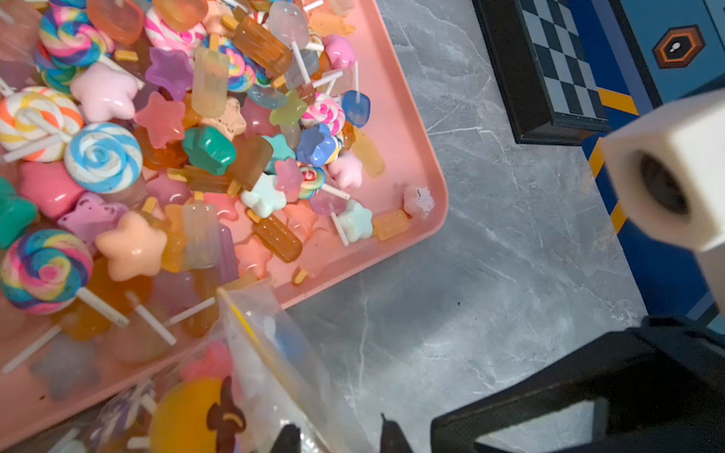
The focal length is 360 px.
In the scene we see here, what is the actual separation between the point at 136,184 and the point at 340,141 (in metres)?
0.112

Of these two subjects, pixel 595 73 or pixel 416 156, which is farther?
pixel 595 73

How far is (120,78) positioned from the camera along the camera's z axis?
5.55 inches

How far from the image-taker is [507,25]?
382 millimetres

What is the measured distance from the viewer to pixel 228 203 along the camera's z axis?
0.573 ft

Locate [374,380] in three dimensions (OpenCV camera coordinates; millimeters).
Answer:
(6, 85, 206)

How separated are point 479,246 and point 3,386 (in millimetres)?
291

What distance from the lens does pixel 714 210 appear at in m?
0.087

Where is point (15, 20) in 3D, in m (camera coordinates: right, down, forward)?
(-0.139, -0.077, 0.137)

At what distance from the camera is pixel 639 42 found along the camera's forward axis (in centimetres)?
48.2

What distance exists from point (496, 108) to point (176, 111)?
1.047 feet

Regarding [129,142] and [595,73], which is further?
[595,73]

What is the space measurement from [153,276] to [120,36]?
0.316 feet

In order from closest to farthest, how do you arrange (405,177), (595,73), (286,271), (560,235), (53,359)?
(53,359), (286,271), (405,177), (560,235), (595,73)

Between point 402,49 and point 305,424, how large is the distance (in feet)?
0.934

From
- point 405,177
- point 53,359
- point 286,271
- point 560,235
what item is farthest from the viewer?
point 560,235

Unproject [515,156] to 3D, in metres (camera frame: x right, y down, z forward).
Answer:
(0.153, -0.066, 0.372)

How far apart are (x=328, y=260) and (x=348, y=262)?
1.2 cm

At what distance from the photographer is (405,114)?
0.902 ft

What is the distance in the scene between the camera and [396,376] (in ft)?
0.711

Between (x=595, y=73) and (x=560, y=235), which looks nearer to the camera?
(x=560, y=235)

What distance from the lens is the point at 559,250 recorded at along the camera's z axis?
378 mm

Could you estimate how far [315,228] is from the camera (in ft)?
0.671
